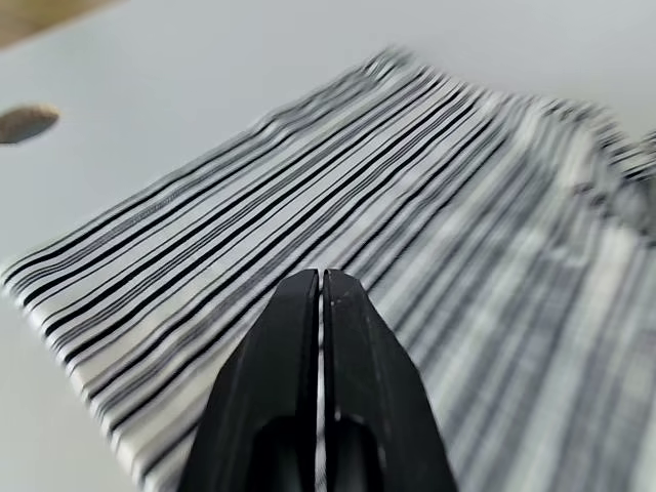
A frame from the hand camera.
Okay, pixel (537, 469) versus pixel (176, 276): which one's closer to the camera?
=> pixel (537, 469)
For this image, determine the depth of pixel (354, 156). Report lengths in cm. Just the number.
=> 21.4
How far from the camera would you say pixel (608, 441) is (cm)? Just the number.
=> 12.1
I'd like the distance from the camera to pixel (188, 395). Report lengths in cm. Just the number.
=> 12.7
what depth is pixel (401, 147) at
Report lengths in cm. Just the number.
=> 22.1
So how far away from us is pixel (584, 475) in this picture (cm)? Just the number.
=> 11.4
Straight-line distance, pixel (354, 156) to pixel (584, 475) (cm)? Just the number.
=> 19.9
